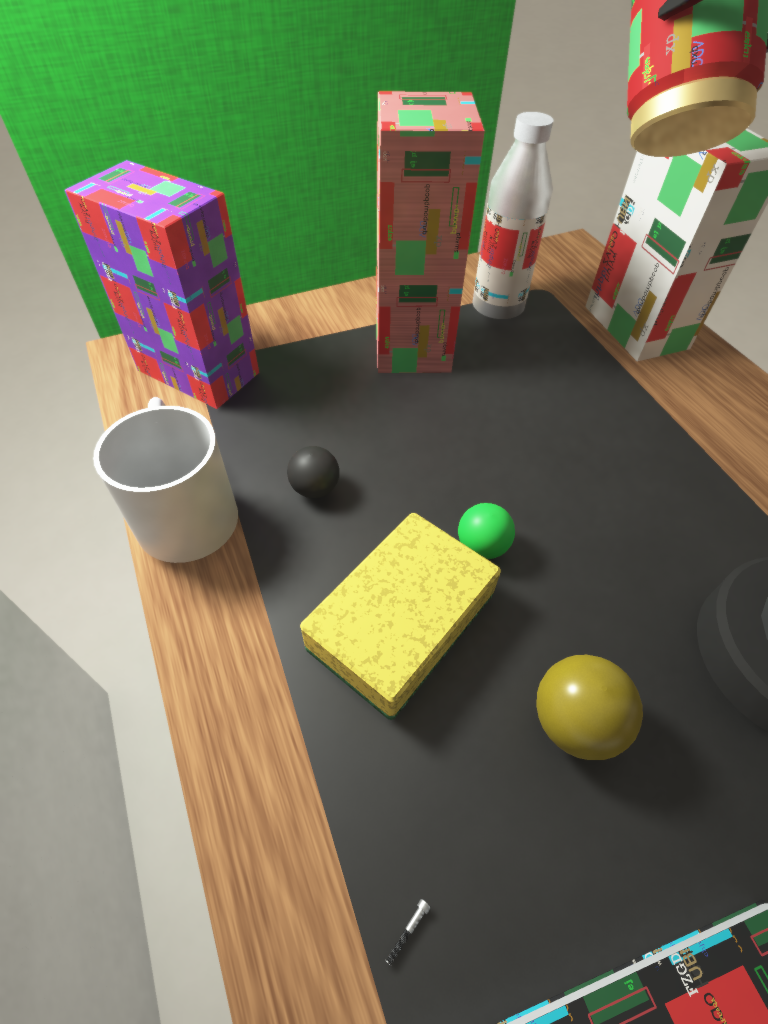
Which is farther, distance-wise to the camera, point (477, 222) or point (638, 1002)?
point (477, 222)

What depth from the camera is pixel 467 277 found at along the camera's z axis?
64.5 cm

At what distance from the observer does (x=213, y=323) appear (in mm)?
458

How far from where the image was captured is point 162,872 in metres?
0.928

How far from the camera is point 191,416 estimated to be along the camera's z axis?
392mm

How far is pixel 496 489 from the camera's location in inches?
18.08

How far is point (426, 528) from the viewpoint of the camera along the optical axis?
392 mm

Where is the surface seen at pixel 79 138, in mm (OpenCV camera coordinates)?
(-337, -413, 638)

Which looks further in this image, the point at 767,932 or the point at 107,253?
the point at 107,253

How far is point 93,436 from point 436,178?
1.359 metres

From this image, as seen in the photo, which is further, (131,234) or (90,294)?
(90,294)

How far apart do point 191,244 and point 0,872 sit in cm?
61.1

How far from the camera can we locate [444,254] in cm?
45.0

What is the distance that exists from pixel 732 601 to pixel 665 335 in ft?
0.954

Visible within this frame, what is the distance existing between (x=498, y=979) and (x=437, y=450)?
345 millimetres

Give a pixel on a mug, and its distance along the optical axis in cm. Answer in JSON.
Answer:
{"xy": [162, 458], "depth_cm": 42.7}

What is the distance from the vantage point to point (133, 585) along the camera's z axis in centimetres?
124.2

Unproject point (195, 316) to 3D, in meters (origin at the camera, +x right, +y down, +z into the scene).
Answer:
(-0.143, -0.149, 0.438)
